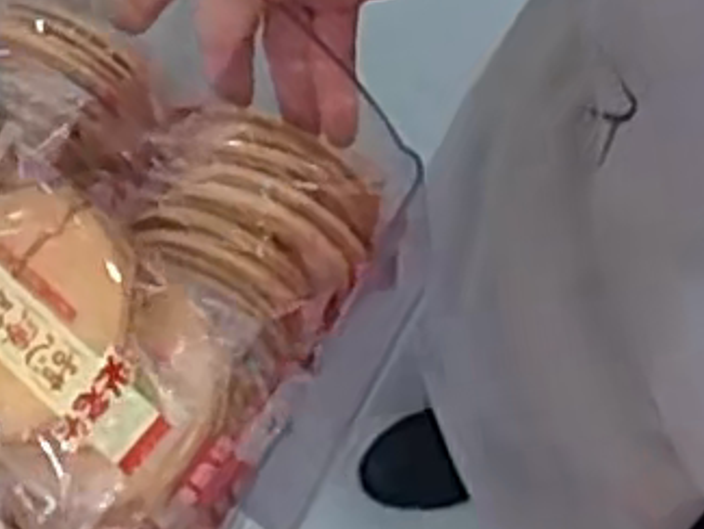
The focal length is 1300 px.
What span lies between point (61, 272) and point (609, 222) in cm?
17.0

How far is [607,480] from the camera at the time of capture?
0.498 m

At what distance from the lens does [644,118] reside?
353 mm

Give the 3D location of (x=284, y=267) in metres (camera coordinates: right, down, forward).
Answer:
(-0.023, 0.001, 0.443)

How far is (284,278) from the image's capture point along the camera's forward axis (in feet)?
1.452

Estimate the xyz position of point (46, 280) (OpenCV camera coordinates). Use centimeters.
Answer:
(-9.7, 0.5, 41.0)

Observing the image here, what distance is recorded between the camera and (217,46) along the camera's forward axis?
0.419 meters

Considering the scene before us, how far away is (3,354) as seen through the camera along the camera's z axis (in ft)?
1.325

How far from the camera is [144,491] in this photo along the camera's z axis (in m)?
0.397

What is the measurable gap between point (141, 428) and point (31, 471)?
1.45 inches

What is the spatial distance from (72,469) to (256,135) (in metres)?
0.131

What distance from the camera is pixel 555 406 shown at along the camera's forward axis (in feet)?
1.709

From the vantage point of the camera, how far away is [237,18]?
16.07 inches

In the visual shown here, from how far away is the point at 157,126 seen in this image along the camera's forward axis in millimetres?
479

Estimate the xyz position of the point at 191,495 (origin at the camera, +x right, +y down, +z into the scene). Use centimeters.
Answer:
(-4.9, 6.9, 39.9)
